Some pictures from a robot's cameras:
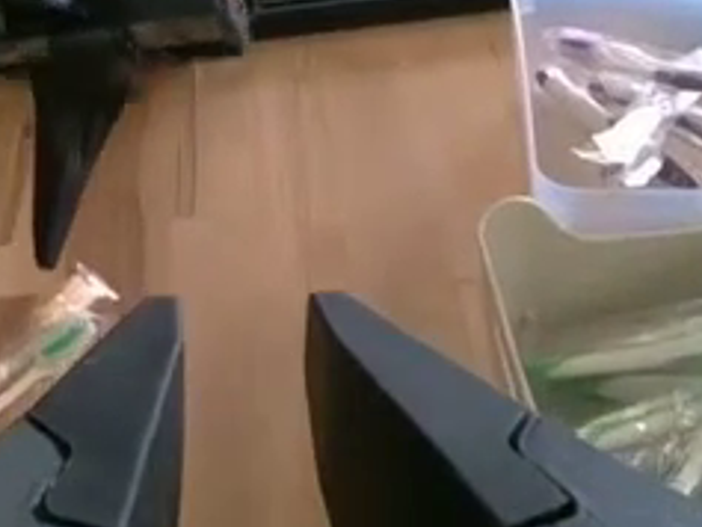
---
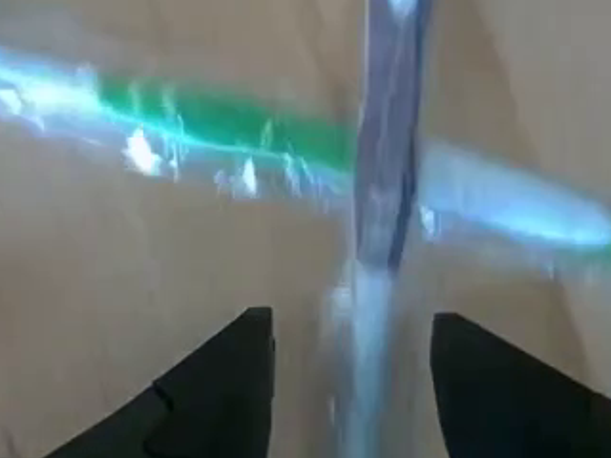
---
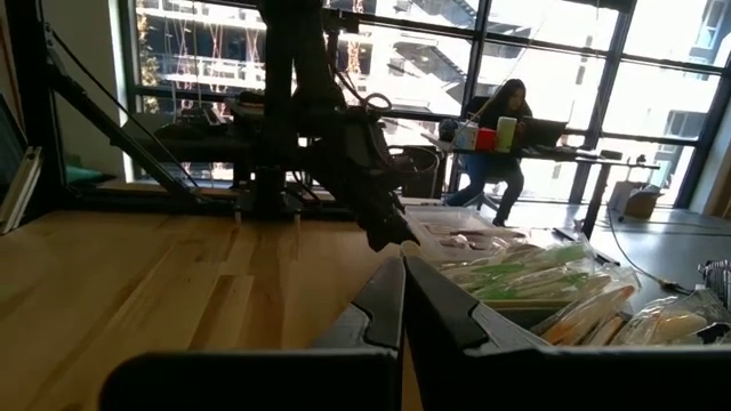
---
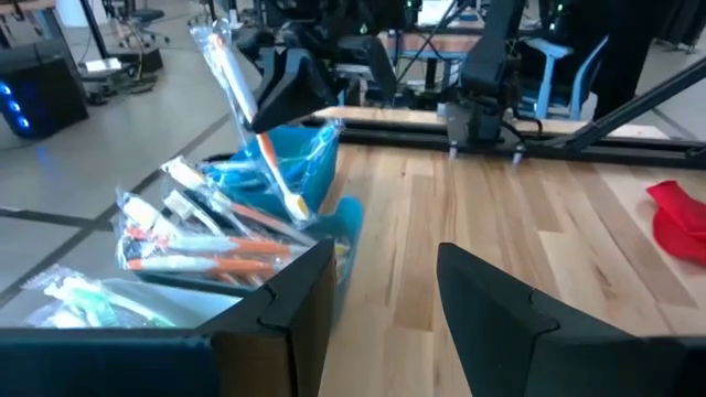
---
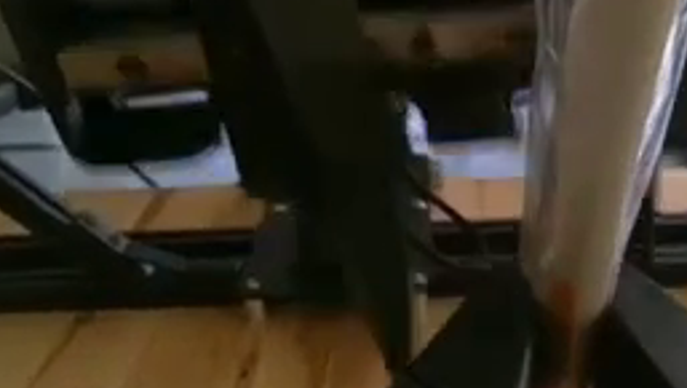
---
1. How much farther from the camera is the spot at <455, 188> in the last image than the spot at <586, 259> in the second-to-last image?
29.2 centimeters
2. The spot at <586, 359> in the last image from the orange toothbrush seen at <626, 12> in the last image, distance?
3.9 centimeters
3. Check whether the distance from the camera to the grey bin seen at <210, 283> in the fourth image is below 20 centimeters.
no
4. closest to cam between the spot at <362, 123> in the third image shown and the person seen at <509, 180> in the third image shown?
the spot at <362, 123> in the third image shown
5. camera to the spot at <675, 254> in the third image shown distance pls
306.1 centimeters
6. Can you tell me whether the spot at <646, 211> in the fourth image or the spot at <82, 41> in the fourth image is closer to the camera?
the spot at <646, 211> in the fourth image
